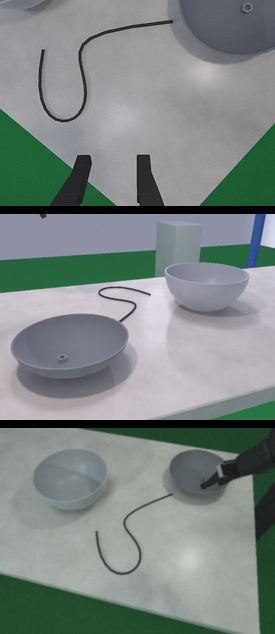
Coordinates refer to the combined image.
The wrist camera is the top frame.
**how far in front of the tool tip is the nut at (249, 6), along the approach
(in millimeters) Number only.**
221

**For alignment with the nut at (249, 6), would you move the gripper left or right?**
right

